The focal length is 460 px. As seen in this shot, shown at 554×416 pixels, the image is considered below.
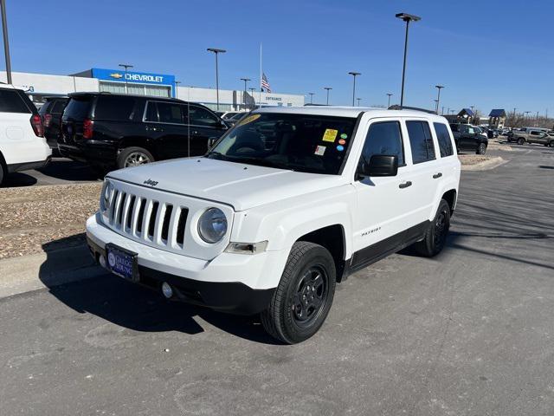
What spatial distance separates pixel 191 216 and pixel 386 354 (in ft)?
5.95

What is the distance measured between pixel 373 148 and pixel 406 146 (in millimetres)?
749

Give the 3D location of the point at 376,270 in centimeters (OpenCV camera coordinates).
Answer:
(118, 74, 541)

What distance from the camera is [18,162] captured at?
8414 mm

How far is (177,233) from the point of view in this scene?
3.23 metres

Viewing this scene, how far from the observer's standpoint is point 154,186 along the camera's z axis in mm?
3461

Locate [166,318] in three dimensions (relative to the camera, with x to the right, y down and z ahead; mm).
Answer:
(-955, 955, 3947)

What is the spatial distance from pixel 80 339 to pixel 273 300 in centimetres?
158

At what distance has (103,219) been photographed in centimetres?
394

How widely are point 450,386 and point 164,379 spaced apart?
1935 millimetres

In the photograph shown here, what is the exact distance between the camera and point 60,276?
4.70 metres

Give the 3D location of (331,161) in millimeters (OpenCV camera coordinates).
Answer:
(482, -407, 4004)

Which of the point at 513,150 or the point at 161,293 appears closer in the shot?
the point at 161,293

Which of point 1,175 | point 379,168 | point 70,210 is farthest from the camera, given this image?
point 1,175

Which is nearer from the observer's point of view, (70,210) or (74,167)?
(70,210)

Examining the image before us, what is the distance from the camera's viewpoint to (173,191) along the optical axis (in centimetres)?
332

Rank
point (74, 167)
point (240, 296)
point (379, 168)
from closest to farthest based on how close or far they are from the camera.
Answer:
point (240, 296)
point (379, 168)
point (74, 167)

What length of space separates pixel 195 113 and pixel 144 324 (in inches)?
305

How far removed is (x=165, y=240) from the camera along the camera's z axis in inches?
129

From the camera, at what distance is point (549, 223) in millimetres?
8617

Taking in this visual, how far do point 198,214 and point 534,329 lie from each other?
10.2 feet

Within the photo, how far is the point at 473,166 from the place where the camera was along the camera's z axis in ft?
64.0

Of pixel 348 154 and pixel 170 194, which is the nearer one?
pixel 170 194
